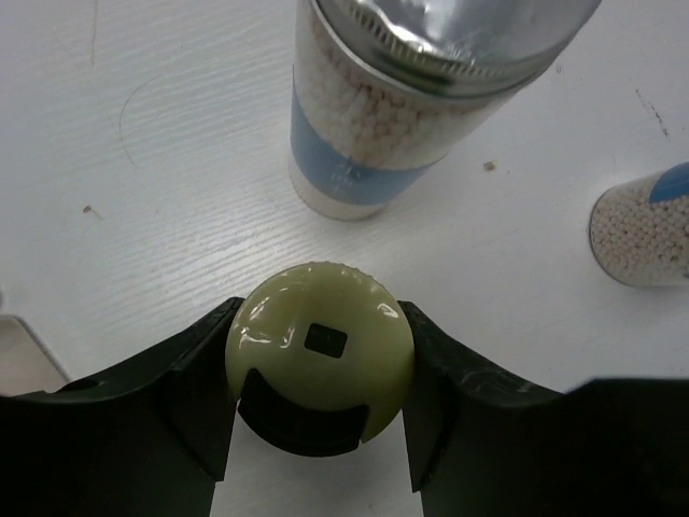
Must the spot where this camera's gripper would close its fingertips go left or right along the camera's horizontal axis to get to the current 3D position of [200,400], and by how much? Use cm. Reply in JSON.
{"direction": "left", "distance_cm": 2.6}

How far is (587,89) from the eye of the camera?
0.241 metres

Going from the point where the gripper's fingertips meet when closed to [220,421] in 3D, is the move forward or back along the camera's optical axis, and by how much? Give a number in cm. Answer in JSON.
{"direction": "back", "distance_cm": 3.6}

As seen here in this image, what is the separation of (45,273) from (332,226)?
0.140 metres

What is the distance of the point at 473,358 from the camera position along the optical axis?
9.2 centimetres

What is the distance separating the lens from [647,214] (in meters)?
0.197

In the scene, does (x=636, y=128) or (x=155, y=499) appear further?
(x=636, y=128)

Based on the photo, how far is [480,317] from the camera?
22.3 cm

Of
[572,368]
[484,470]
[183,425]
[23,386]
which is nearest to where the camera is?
[484,470]

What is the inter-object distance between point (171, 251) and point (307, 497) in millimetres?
138

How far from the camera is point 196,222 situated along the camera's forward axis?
0.687ft

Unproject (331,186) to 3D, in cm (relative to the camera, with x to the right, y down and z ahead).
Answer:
(-0.2, -2.9, 16.3)

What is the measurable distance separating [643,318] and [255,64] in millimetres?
253

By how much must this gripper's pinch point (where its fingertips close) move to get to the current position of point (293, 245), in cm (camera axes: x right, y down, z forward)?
(-1.6, -2.6, 6.5)

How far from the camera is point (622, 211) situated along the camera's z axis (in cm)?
21.3

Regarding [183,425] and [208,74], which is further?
[208,74]

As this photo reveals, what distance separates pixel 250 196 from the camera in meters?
0.214

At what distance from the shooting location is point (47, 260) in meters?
0.200

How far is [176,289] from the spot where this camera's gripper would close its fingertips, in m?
0.093

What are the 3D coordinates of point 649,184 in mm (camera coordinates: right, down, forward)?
(152, -38, 202)

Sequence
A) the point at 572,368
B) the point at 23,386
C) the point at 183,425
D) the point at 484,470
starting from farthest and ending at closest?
the point at 572,368 → the point at 23,386 → the point at 183,425 → the point at 484,470

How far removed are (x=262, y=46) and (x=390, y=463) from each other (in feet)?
0.736

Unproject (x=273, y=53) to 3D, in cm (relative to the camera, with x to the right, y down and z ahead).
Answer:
(-3.3, -11.0, 22.0)

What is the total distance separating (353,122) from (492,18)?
4.1 centimetres

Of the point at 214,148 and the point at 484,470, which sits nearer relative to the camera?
the point at 484,470

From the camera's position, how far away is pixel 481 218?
228mm

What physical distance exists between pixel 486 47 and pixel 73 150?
0.671 ft
